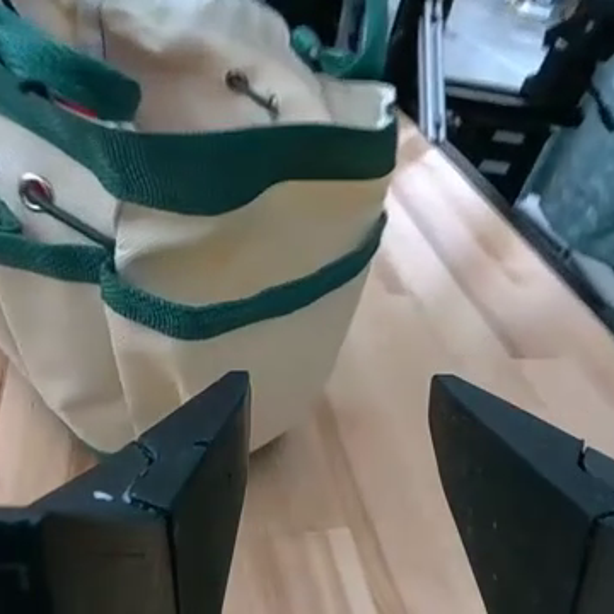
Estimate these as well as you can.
Input: Determine how far the end effector tips are from the bag near <135, 202>.
Output: About 7.2 centimetres.
